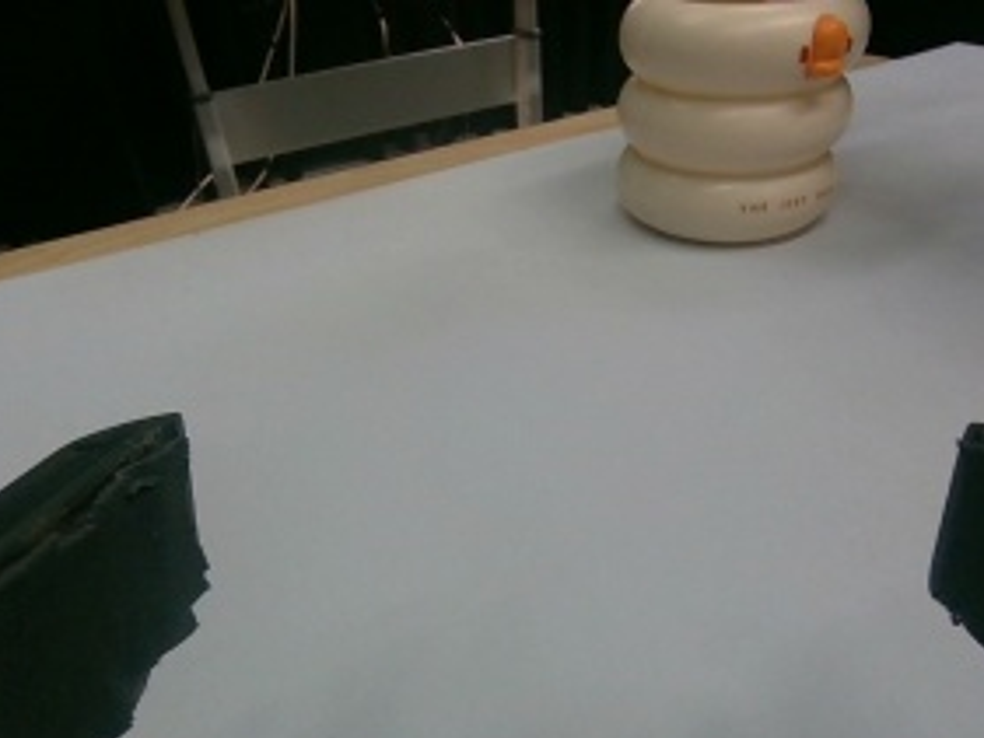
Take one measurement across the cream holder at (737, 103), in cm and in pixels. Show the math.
Real size ≈ 9.4 cm
Opposite edges: (621, 120), (845, 120)
Size in pixels = 845 − 621 = 224 px
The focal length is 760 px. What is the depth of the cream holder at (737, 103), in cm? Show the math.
Distance = focal length × real size ÷ size in pixels = 760 × 9.4 ÷ 224 = 31.9 cm
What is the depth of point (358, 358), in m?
0.291
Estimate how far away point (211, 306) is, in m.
0.335
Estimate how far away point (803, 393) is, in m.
0.256
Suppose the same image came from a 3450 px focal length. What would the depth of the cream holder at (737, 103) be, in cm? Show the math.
Distance = focal length × real size ÷ size in pixels = 3450 × 9.4 ÷ 224 = 144.8 cm
